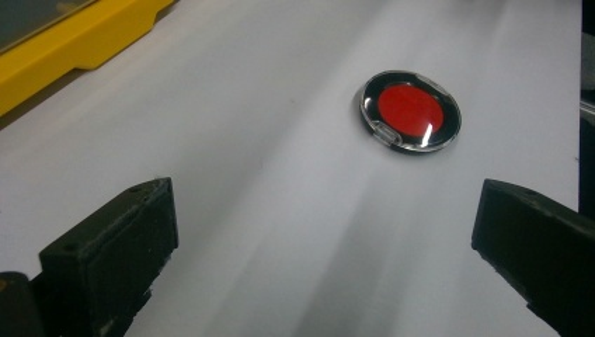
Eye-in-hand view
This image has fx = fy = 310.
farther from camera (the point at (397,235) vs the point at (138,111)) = The point at (138,111).
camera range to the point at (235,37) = 215 millimeters.
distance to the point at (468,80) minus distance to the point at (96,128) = 48 millimeters.
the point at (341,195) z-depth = 160 millimeters.
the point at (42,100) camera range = 172 millimeters.
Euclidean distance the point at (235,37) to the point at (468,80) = 168 millimeters.
